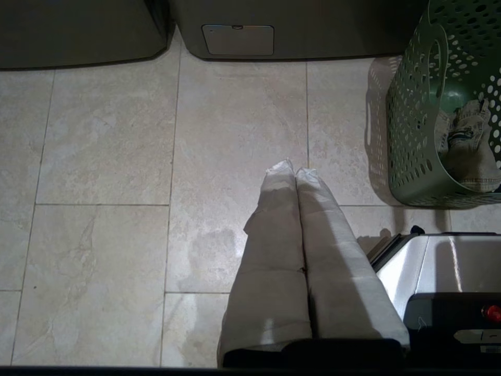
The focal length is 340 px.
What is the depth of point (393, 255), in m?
0.569
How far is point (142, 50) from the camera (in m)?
0.876
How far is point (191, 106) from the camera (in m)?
0.903
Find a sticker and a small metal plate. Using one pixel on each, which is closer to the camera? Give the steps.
Sticker: pixel (470, 336), depth: about 53.9 cm
Small metal plate: pixel (231, 39), depth: about 81.5 cm
Comparison: 53.9 < 81.5
Answer: sticker
